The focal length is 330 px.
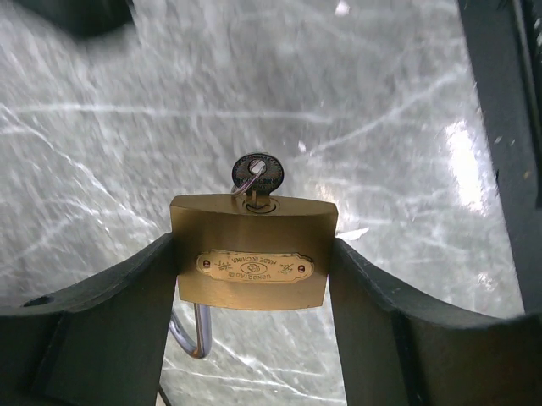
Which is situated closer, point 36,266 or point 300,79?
point 300,79

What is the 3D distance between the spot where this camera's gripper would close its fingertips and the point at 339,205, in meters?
0.151

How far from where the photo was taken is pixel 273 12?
0.836ft

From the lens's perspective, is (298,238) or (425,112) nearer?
(298,238)

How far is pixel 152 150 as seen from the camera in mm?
314

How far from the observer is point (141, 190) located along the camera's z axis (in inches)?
12.95

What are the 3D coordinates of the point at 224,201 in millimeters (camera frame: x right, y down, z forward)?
(-19, -1, 138)

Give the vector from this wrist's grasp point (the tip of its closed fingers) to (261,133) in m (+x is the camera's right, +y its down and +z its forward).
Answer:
(-0.001, -0.079, 0.134)

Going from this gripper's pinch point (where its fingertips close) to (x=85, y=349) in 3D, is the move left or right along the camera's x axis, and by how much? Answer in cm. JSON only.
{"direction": "left", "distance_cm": 3.3}

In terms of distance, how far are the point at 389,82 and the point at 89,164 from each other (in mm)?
293

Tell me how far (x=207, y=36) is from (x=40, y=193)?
0.254m

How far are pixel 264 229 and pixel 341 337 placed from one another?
4.8 centimetres

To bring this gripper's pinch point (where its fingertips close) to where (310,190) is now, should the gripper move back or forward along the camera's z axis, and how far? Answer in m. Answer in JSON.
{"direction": "forward", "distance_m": 0.138}

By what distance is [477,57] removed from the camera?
0.766ft

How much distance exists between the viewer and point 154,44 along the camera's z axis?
0.934ft

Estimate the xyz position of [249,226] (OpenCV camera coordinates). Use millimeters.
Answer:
(-8, 8, 128)

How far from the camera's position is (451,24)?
22.9cm

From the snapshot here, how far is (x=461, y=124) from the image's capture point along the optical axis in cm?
24.5

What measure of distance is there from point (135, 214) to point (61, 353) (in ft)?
0.963

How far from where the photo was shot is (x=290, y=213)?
0.429ft

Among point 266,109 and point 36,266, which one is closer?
point 266,109

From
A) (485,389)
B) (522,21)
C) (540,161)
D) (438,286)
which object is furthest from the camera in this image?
(438,286)

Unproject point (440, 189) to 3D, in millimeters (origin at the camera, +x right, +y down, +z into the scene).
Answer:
(135, -12, 261)

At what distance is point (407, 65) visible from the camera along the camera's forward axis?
24.3 centimetres

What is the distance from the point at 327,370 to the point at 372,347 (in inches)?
11.30

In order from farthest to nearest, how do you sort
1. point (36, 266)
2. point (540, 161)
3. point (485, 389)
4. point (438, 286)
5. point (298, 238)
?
1. point (36, 266)
2. point (438, 286)
3. point (540, 161)
4. point (298, 238)
5. point (485, 389)

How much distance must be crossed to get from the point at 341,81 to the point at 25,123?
32.1 cm
